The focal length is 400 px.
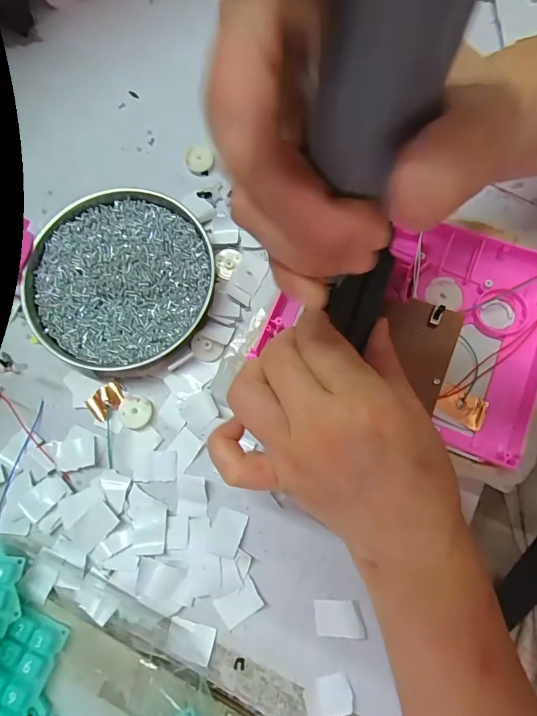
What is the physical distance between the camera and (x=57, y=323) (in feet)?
0.935

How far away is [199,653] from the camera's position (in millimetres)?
246

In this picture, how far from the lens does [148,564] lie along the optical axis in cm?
25.2

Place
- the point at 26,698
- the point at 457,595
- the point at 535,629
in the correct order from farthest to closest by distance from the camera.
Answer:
1. the point at 535,629
2. the point at 26,698
3. the point at 457,595

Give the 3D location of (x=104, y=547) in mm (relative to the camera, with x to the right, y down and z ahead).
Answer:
(-107, 123, 258)

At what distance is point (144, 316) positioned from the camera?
288mm

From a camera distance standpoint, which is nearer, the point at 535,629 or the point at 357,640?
the point at 357,640

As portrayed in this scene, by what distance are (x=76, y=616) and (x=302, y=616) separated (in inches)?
5.56

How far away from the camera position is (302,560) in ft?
0.847

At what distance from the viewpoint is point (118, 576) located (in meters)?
0.254

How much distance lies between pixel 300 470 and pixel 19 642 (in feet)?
0.679

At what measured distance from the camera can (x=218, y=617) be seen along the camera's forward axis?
0.252 metres

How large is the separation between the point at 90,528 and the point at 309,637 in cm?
15.6

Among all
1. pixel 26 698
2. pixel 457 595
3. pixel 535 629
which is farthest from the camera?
pixel 535 629

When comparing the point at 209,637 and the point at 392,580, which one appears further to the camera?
the point at 209,637

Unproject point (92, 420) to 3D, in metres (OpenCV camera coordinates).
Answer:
(-0.125, 0.045, 0.282)

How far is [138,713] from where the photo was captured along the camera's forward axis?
233mm

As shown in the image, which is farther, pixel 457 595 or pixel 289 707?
pixel 289 707

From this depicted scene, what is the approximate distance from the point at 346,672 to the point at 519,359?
0.217m

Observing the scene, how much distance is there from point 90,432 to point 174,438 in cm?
6.0

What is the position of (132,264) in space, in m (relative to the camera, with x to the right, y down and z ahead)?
(-0.100, -0.069, 0.291)

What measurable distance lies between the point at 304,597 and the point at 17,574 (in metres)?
0.177

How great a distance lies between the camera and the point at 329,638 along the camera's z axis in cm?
24.4
